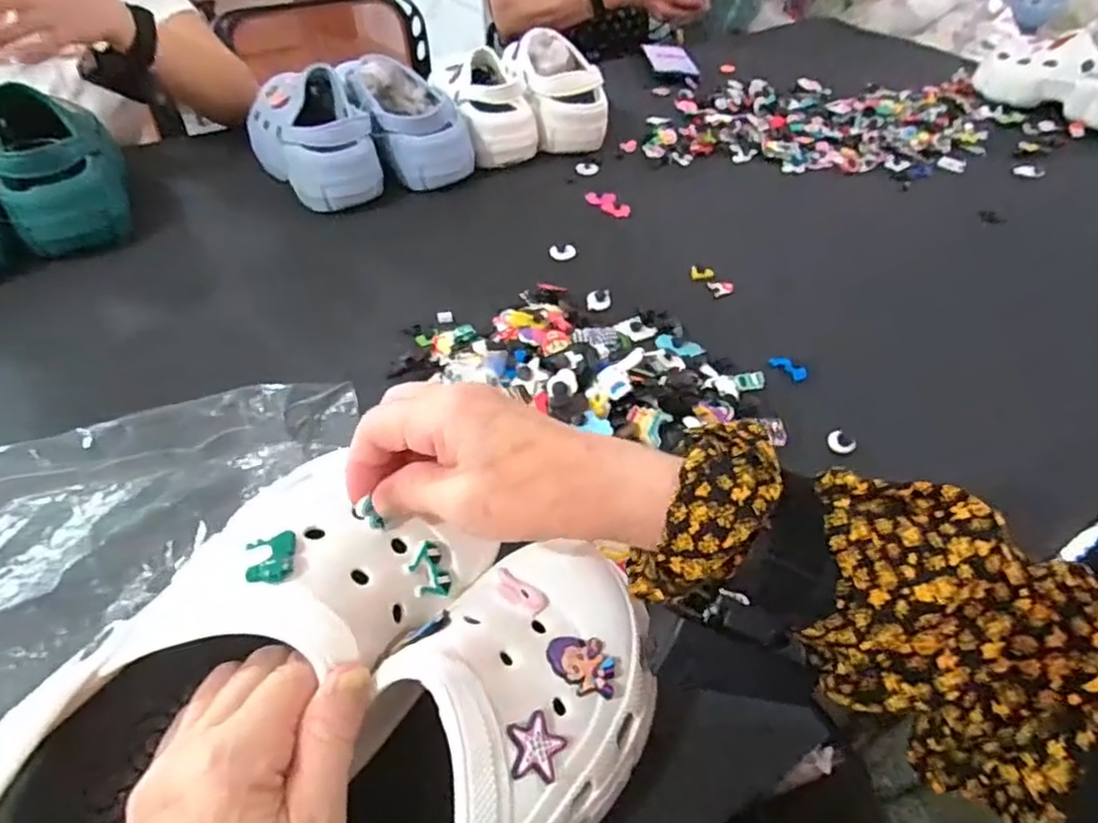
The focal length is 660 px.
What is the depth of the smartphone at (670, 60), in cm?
113.4
